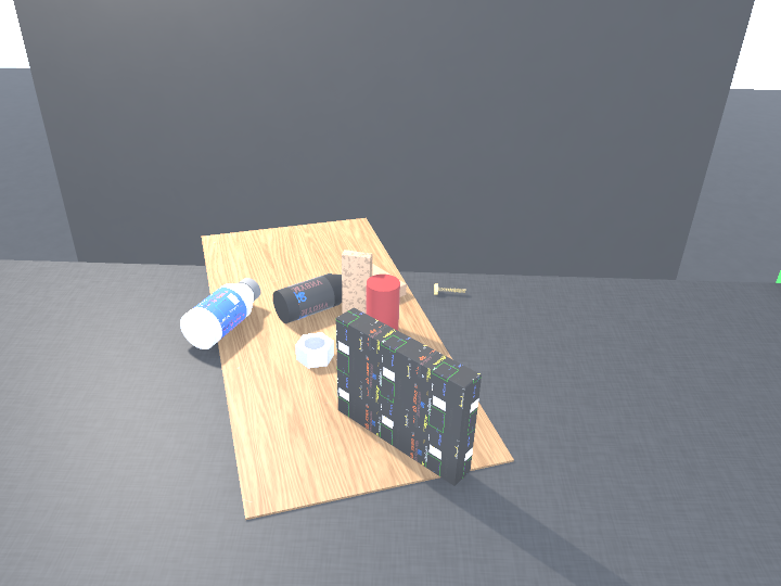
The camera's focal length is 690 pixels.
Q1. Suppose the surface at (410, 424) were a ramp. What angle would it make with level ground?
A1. 90°

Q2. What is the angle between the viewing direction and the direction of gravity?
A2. 58°

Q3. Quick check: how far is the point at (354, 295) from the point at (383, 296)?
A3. 6 centimetres

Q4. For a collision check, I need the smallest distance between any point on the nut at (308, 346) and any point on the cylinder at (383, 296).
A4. 5 centimetres

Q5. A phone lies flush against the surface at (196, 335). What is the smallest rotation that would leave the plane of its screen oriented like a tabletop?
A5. 90°

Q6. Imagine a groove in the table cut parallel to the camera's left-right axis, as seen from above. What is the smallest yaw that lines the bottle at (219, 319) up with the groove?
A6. 65°

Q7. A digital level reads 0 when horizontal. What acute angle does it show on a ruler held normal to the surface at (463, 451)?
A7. 0°

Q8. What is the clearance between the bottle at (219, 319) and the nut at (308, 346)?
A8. 8 centimetres

